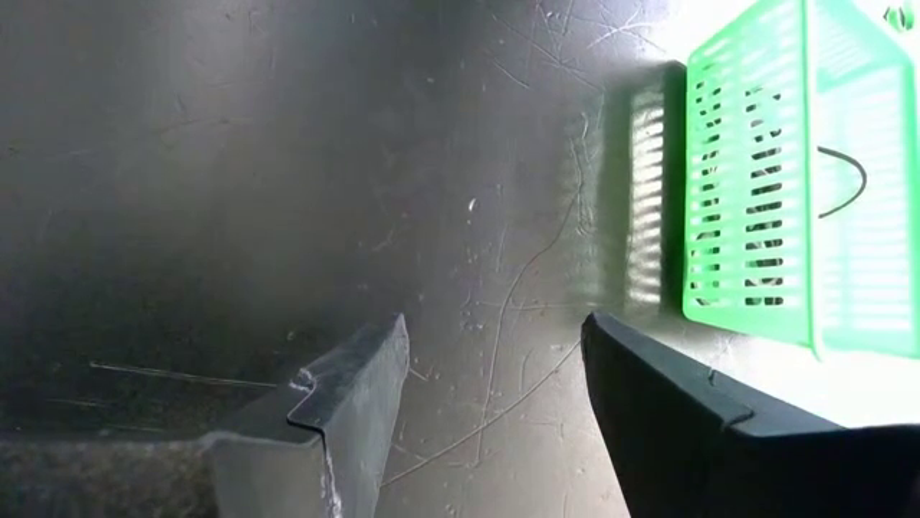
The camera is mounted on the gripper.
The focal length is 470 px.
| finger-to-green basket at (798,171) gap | 12.9 centimeters |
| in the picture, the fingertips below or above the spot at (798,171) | below |
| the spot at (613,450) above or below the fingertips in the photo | below |
